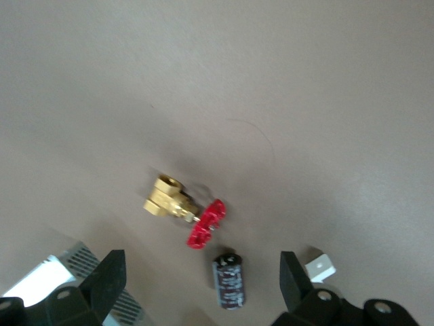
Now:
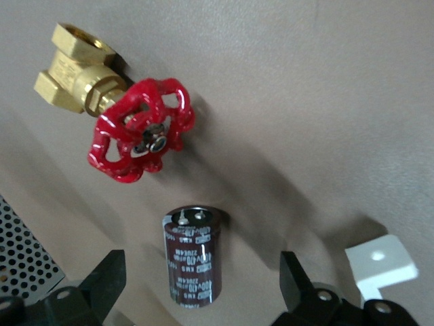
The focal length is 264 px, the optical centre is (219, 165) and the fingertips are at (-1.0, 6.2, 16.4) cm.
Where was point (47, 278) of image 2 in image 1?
[135, 316]
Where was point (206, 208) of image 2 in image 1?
[231, 254]
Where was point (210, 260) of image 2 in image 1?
[241, 281]
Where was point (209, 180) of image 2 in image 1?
[232, 239]
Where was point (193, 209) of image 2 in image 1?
[226, 256]
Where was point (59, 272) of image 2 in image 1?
[141, 309]
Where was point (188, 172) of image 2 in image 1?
[221, 237]
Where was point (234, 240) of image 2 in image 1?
[248, 269]
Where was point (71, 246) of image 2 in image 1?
[150, 291]
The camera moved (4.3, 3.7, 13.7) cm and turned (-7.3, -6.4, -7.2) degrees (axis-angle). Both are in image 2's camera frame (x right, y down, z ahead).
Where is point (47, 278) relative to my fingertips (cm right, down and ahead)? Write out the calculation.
In image 1: (135, 316)
Lens distortion: small
With the camera's turn undone = (135, 316) rotated by (7.3, 6.4, 7.2) degrees = (156, 262)
Parallax in x = 156 − 47 = 109 px
Pixels from centre = 156 − 219 = -63 px
Depth = (focal length × move right − pixels from centre × move ahead) / parallax = (264 × 4.3 − (-63) × 13.7) / 109 = (1135.2 − (-863.1)) / 109 = 1998.3 / 109 = 18.3 cm
Right of the camera ≈ -12.1 cm
Down from the camera ≈ 7.9 cm
Offset = (right, down, depth) − fingertips = (-12.1, 7.9, 18.3) − (-1.0, 6.2, 16.4) = (-11.1, 1.7, 1.9) cm
Between the fingers? no
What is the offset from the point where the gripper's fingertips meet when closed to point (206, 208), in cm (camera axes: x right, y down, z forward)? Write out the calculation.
In image 1: (231, 254)
Lens distortion: small
With the camera's turn undone = (231, 254) rotated by (7.3, 6.4, 7.2) degrees = (251, 221)
Parallax in x = 251 − 206 = 45 px
Pixels from centre = 251 − 219 = 32 px
Depth = (focal length × move right − pixels from centre × move ahead) / parallax = (264 × 4.3 − 32 × 13.7) / 45 = (1135.2 − 438.4) / 45 = 696.8 / 45 = 15.5 cm
Right of the camera = (x − centre x) × depth / focal length = (206 − 219) × 15.5 / 264 = -0.8 cm
Down from the camera = (y − centre y) × depth / focal length = (208 − 165) × 15.5 / 264 = 2.5 cm
Offset = (right, down, depth) − fingertips = (-0.8, 2.5, 15.5) − (-1.0, 6.2, 16.4) = (0.2, -3.7, -0.9) cm
Between the fingers? no
